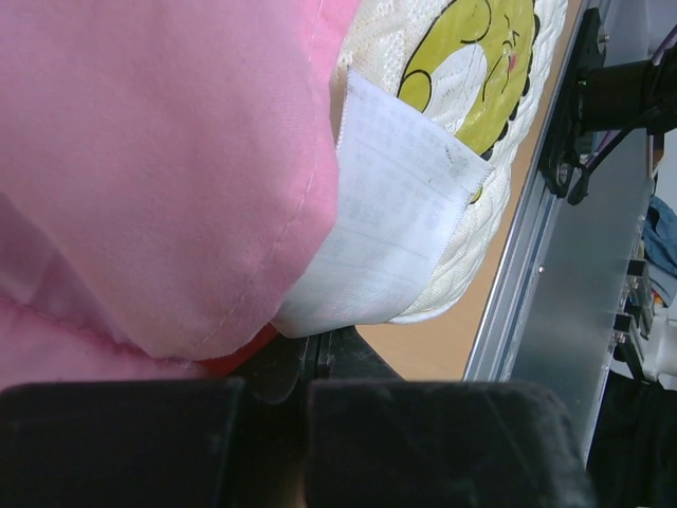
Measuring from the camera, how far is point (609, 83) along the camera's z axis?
1.288ft

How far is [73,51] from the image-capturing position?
6.9 centimetres

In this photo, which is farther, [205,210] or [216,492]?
[205,210]

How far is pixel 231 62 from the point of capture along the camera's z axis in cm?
7.2

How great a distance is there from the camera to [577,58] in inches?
16.54

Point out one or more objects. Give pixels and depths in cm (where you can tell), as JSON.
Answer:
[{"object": "white sewn-in label", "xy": [397, 222]}, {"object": "pillow", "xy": [376, 42]}, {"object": "pillowcase", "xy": [159, 159], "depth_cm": 7.7}]

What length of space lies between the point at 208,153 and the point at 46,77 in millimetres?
28

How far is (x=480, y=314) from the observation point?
34.1 cm

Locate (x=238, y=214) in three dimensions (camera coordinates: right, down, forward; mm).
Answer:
(-20, -9, 81)

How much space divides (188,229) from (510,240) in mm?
337

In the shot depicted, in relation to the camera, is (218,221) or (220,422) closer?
(220,422)

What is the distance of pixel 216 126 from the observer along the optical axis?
2.97 inches

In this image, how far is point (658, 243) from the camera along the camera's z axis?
55.60 inches

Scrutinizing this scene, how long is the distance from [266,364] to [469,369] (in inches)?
11.25

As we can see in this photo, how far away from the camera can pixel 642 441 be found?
915 millimetres

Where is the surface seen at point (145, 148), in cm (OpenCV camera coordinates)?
(-3.6, -2.1, 7.6)

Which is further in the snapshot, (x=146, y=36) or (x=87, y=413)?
(x=146, y=36)

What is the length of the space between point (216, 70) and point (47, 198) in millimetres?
40
